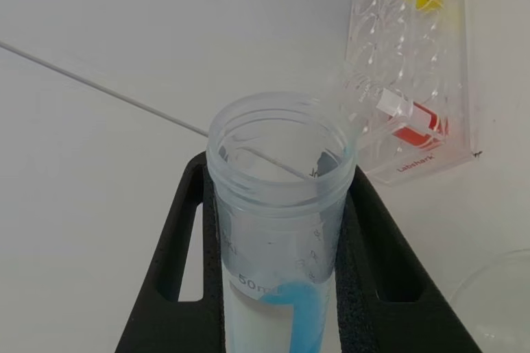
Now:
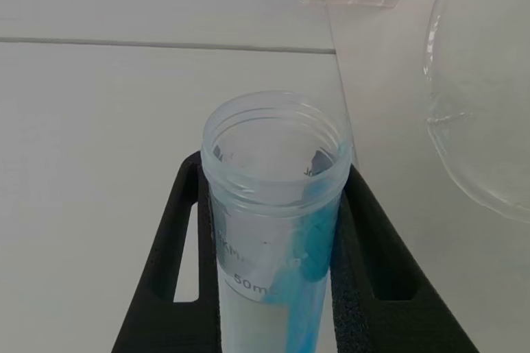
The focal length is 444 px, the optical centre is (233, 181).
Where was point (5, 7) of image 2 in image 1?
[82, 47]
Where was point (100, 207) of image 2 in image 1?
[103, 257]
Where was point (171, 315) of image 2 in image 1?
on the gripper
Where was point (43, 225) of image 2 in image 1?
[48, 258]
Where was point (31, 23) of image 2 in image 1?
[100, 71]
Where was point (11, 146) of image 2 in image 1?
[45, 174]
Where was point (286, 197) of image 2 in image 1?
moved
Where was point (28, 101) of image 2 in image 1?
[73, 139]
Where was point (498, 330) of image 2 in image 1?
out of view
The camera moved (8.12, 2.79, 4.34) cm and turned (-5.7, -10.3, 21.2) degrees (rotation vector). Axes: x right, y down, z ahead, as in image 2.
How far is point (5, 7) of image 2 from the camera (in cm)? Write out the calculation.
Match in image 1: (82, 47)
Lens distortion: small
Without the rotation = (82, 47) rotated by (5.7, 10.3, -21.2) degrees = (118, 55)
Parallax in x = 118 - 5 = 113 px
Pixels from centre = 118 - 233 = -115 px
Depth = (focal length * move right - pixels from centre * move ahead) / parallax = (444 * 8.12 - (-115) * 4.34) / 113 = (3605.28 - (-499.1)) / 113 = 4104.38 / 113 = 36.3 cm
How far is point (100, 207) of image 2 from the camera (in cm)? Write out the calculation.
Match in image 1: (103, 257)
Lens distortion: small
Without the rotation = (103, 257) rotated by (5.7, 10.3, -21.2) degrees = (212, 237)
Parallax in x = 212 - 100 = 112 px
Pixels from centre = 212 - 233 = -21 px
Depth = (focal length * move right - pixels from centre * move ahead) / parallax = (444 * 8.12 - (-21) * 4.34) / 112 = (3605.28 - (-91.14)) / 112 = 3696.42 / 112 = 33.0 cm
